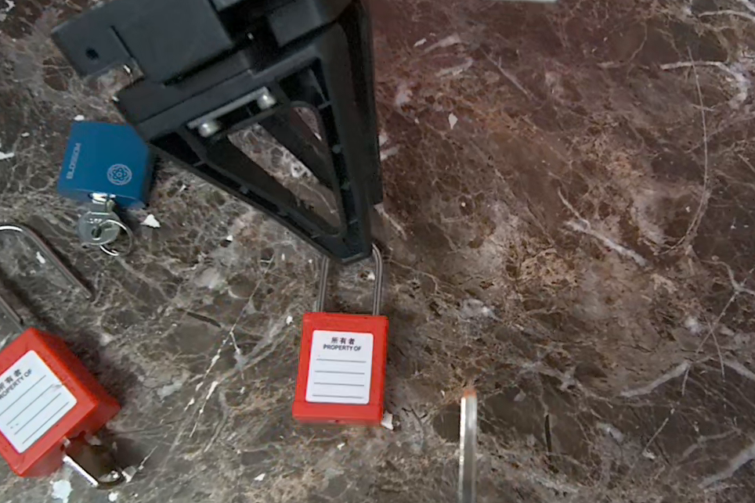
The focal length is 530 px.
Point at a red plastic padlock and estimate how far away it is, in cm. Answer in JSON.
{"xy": [341, 362], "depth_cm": 23.7}
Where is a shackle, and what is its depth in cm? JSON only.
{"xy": [7, 228], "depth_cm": 25.0}
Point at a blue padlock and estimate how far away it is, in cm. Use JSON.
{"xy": [106, 159], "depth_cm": 25.3}
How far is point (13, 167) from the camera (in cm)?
26.1
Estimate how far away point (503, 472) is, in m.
0.255
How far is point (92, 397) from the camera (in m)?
0.222
